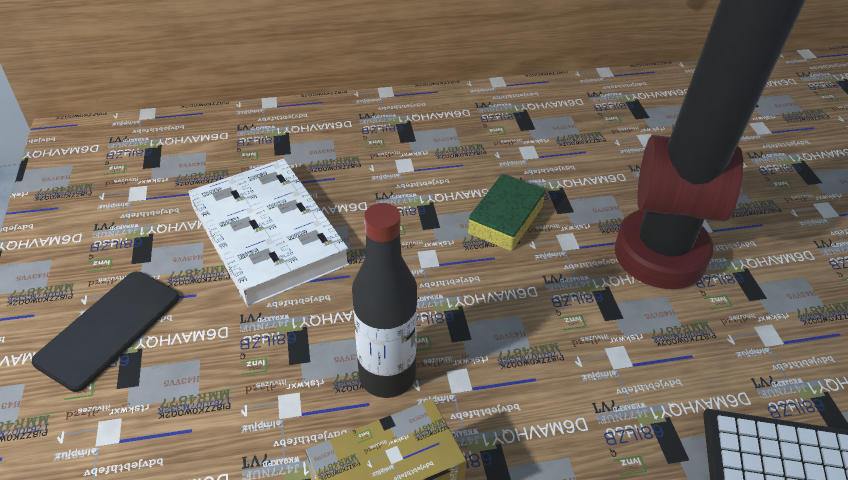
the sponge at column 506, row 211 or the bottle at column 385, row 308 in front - The bottle.
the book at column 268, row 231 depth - 89.0 centimetres.
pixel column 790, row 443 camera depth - 72.0 centimetres.
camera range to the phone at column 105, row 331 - 80.9 centimetres.
